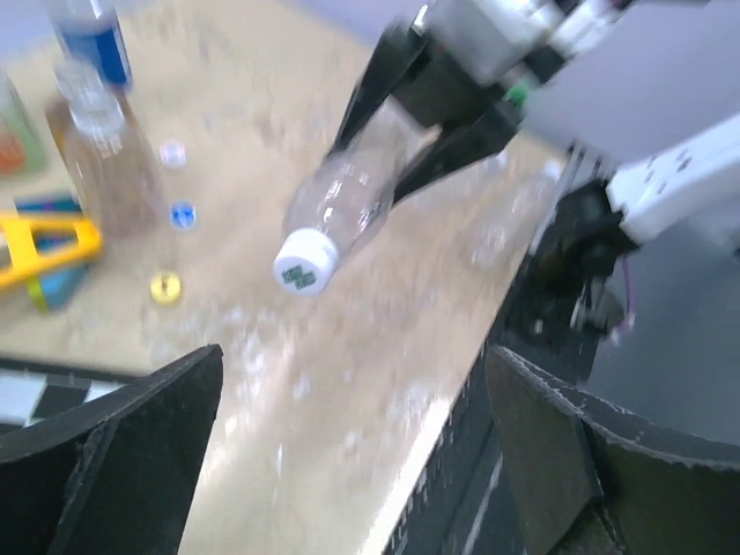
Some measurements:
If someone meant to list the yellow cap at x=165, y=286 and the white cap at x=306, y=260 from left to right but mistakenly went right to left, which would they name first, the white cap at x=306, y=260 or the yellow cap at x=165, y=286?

the white cap

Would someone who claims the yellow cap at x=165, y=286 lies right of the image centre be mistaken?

yes

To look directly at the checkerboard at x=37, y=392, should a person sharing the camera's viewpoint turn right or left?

left

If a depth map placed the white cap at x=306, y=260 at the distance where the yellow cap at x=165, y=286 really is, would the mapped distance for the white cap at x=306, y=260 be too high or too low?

too high

